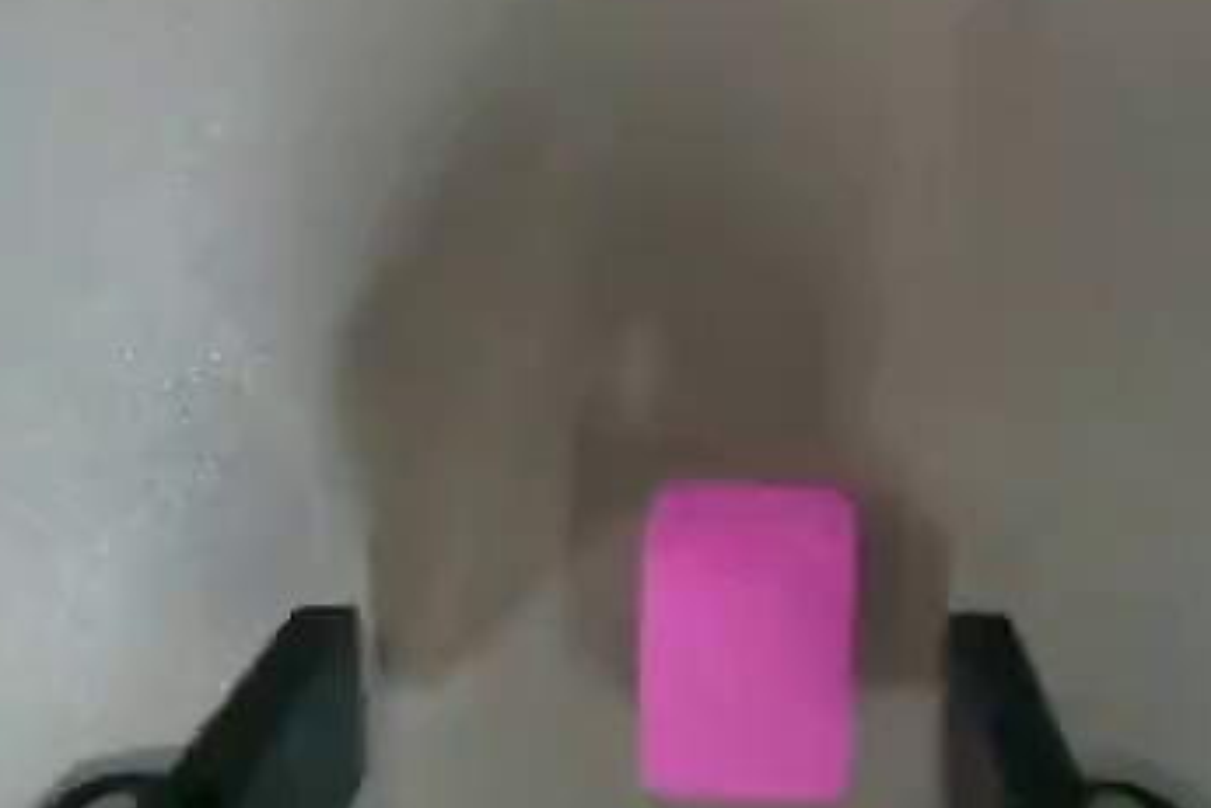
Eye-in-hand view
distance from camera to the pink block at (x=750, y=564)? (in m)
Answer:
0.14 meters.
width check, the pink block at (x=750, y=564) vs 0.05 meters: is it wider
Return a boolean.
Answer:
False
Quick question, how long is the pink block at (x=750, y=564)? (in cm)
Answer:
3 centimeters.
